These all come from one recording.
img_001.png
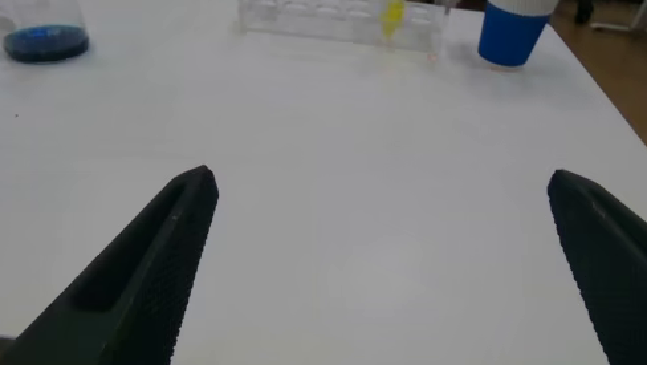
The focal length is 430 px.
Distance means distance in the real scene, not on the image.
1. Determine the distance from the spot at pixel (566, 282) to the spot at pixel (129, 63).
440 millimeters.
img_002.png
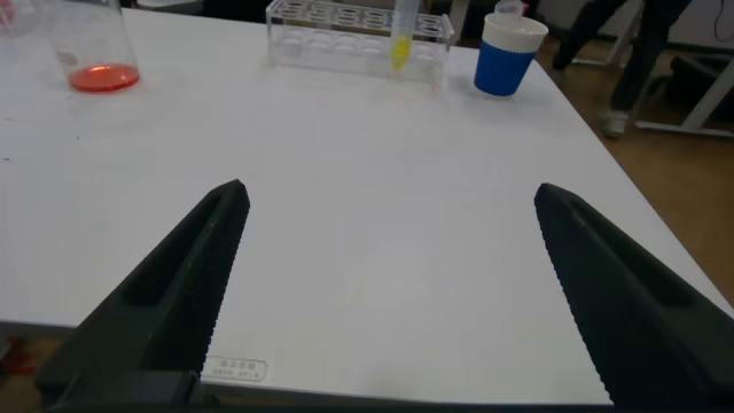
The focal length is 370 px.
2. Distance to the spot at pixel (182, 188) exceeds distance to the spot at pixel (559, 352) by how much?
80 millimeters.
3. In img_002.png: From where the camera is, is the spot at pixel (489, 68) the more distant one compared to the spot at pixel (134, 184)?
Yep.
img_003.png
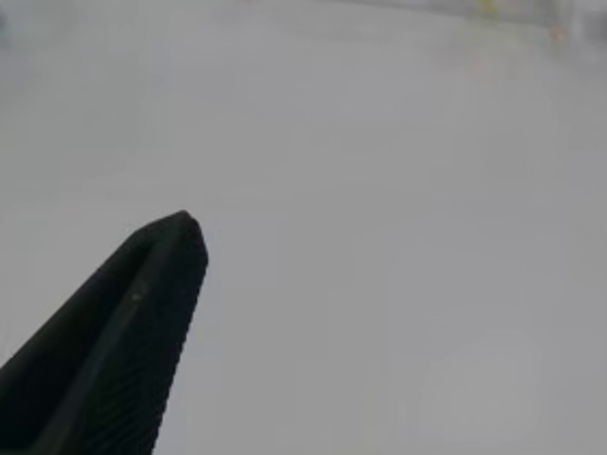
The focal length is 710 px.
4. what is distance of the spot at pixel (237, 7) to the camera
515 millimeters.
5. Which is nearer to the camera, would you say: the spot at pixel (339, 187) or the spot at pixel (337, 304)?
The spot at pixel (337, 304).
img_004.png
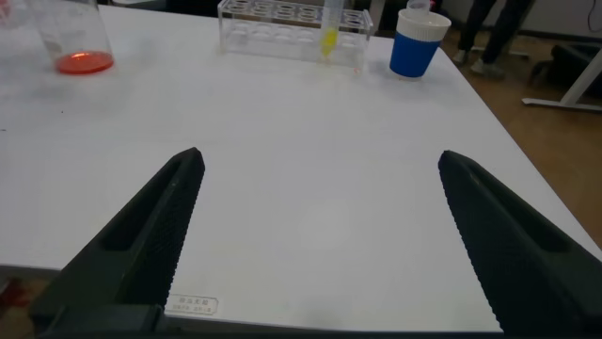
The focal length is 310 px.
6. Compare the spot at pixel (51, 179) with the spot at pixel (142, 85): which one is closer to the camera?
The spot at pixel (51, 179).
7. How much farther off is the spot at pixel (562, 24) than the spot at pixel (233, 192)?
2878 millimeters.
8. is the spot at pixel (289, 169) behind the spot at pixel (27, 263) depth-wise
Yep.
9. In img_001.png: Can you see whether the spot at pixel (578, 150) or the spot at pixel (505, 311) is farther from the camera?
The spot at pixel (578, 150).
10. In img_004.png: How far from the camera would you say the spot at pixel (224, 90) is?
421 millimeters.
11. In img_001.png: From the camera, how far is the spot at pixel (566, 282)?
266 millimeters.
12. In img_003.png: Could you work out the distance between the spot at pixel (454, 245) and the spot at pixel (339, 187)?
68 millimeters.
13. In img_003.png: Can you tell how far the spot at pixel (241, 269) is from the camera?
314 millimeters.
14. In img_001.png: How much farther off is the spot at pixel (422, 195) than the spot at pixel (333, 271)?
57 millimeters.
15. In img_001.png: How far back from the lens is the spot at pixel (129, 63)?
452 millimeters.
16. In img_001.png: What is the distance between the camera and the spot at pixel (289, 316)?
241 millimeters.
